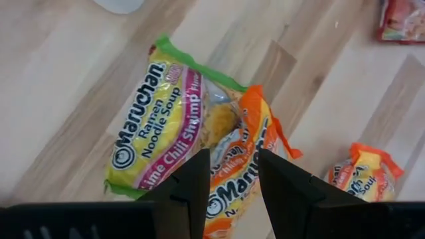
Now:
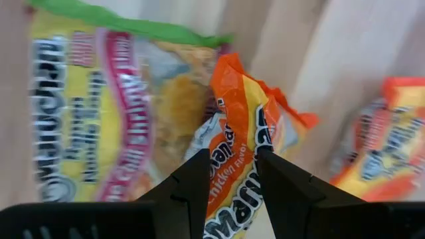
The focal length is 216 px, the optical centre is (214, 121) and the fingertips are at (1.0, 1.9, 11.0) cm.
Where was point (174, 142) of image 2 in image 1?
[208, 145]
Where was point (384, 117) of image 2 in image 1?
[350, 170]
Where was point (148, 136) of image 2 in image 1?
[194, 135]
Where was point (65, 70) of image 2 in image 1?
[159, 82]
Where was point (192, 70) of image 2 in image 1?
[232, 102]
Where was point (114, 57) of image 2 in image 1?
[190, 82]
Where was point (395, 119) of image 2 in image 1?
[357, 174]
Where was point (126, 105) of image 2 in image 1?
[189, 112]
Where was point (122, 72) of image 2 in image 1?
[192, 92]
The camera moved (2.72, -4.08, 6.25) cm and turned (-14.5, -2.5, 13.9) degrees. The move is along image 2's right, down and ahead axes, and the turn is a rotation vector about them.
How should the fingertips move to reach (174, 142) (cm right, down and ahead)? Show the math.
Match in image 1: (208, 145)
Lens distortion: small
Without the rotation = (208, 145) rotated by (14.5, 2.5, -13.9) degrees = (217, 90)
Parallax in y = 90 − 142 = -52 px
Pixels from centre = 90 − 121 = -31 px
Depth = (focal length × move down − pixels from centre × move ahead) ÷ parallax = (216 × (-4.08) − (-31) × 6.25) ÷ (-52) = (-881.28 − (-193.75)) ÷ (-52) = -687.53 ÷ (-52) = 13.2 cm
Right of the camera = (x − centre x) × depth ÷ focal length = (174 − 214) × 13.2 ÷ 216 = -2.4 cm
Down from the camera = (y − centre y) × depth ÷ focal length = (142 − 121) × 13.2 ÷ 216 = 1.3 cm
From the fingertips = (right, down, depth) − fingertips = (-2.4, 1.3, 13.2) − (1.0, 1.9, 11.0) = (-3.4, -0.6, 2.2) cm
Would the fingertips close on that exact spot? no
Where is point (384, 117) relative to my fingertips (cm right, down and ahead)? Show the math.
Match in image 1: (350, 170)
Lens distortion: small
Without the rotation = (350, 170) rotated by (14.5, 2.5, -13.9) degrees = (364, 80)
Parallax in y = 80 − 117 = -37 px
Pixels from centre = 80 − 121 = -41 px
Depth = (focal length × move down − pixels from centre × move ahead) ÷ parallax = (216 × (-4.08) − (-41) × 6.25) ÷ (-37) = (-881.28 − (-256.25)) ÷ (-37) = -625.03 ÷ (-37) = 16.9 cm
Right of the camera ≈ 13.5 cm
Down from the camera ≈ -0.3 cm
From the fingertips = (right, down, depth) − fingertips = (13.5, -0.3, 16.9) − (1.0, 1.9, 11.0) = (12.5, -2.2, 5.9) cm
Would the fingertips close on that exact spot? no
